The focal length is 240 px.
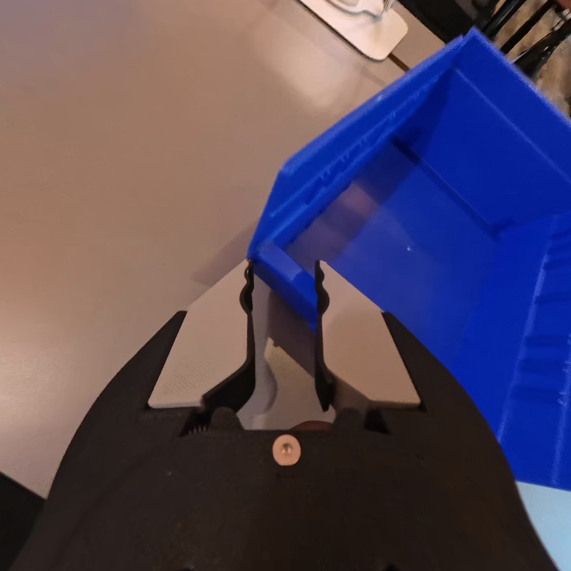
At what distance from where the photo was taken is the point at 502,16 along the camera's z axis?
1208mm

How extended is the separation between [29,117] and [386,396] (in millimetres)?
286

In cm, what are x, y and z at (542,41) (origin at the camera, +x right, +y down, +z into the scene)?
(141.1, -134.1, 131.5)

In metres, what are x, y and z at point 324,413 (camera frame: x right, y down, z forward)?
(0.029, 0.094, 0.176)

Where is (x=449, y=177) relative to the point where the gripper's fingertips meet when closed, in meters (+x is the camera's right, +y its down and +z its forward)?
(0.205, -0.120, 0.146)

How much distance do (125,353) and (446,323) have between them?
0.903 ft

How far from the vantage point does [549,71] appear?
301.4cm

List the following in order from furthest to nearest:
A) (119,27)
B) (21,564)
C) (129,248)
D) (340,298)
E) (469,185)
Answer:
1. (469,185)
2. (119,27)
3. (129,248)
4. (340,298)
5. (21,564)

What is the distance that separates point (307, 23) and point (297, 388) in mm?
455

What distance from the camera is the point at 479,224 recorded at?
11.87 inches

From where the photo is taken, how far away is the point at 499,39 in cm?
268.5

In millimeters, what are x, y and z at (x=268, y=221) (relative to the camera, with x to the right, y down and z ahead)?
(-9, -33, 124)

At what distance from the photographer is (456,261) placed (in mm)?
268

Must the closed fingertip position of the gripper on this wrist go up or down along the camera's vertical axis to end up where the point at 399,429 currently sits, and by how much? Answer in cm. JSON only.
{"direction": "down", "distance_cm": 4.9}

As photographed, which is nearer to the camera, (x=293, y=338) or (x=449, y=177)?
(x=293, y=338)

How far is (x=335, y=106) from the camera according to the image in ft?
0.947

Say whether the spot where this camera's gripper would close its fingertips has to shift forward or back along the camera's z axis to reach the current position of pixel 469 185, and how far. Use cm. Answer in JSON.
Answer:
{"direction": "forward", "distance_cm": 14.0}

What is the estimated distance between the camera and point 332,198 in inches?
8.80

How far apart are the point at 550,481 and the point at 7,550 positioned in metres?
0.275

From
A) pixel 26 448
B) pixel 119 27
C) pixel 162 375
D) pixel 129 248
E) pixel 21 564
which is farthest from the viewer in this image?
pixel 119 27

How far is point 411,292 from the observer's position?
23.5 cm

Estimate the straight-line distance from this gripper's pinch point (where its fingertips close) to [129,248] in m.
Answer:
0.112

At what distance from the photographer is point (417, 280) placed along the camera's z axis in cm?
24.2

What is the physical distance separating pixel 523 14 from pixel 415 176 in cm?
526.2

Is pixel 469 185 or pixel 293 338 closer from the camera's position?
pixel 293 338

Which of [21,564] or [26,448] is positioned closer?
[21,564]

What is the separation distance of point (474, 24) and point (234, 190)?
185.7cm
